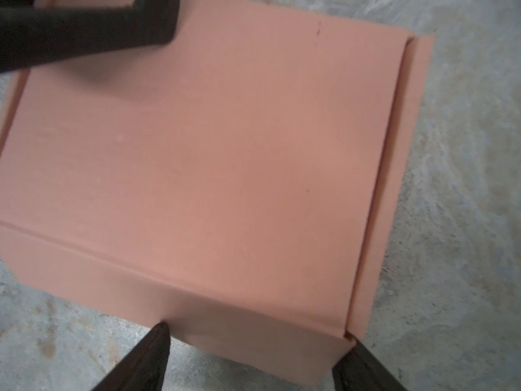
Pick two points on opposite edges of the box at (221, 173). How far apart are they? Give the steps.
True size ≈ 14.6 cm
Endpoints: (1, 120), (393, 216)
Size in the image = √((393 − 1)² + (216 − 120)²) = 404 px
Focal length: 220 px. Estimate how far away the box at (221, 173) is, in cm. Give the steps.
Depth = focal length × true size / size in the image = 220 × 14.6 / 404 = 8.0 cm
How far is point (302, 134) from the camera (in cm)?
7.8
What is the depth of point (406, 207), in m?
0.11
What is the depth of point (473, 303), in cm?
10.6
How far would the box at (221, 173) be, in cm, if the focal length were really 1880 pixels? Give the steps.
Depth = focal length × true size / size in the image = 1880 × 14.6 / 404 = 67.9 cm
